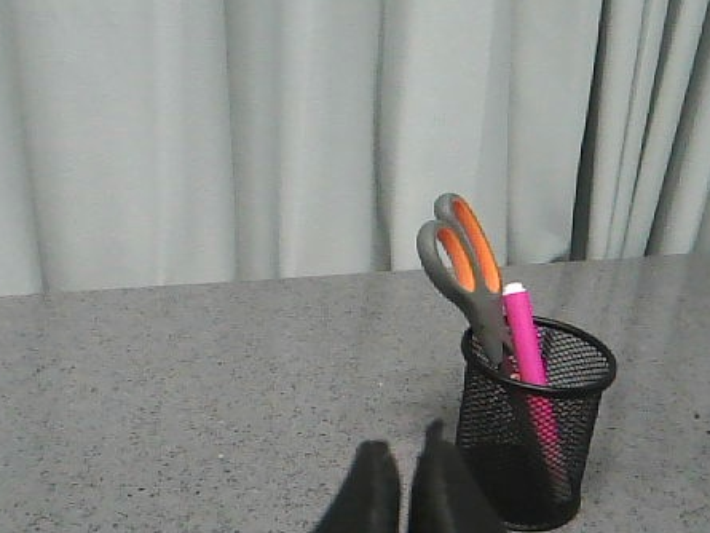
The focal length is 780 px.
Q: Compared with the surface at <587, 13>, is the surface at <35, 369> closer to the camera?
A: yes
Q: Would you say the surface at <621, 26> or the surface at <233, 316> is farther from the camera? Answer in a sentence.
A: The more distant is the surface at <621, 26>.
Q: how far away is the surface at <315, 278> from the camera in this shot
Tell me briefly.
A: Around 74.7cm.
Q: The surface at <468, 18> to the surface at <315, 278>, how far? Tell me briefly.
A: About 27.4cm.
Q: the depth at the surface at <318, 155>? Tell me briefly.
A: 70.4cm, roughly.
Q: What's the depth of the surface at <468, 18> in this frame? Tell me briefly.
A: 69.4cm.
